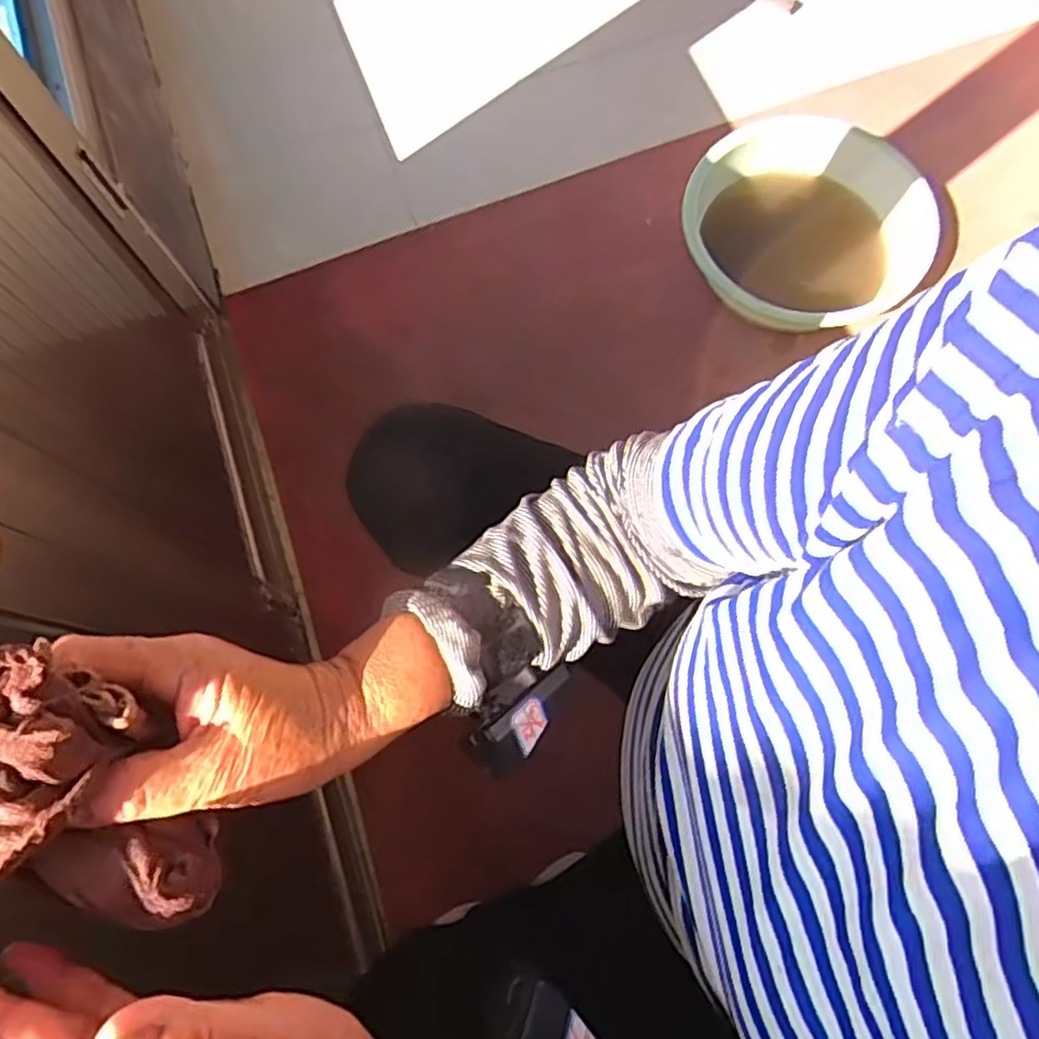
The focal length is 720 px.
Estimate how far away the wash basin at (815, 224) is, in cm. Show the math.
Endpoints: (681, 224), (949, 224)
True span ≈ 43.9 cm
Span in pixels = 949 - 681 = 268 px
Distance from the camera = focal length * true span / span in pixels = 720 * 43.9 / 268 = 117.9 cm
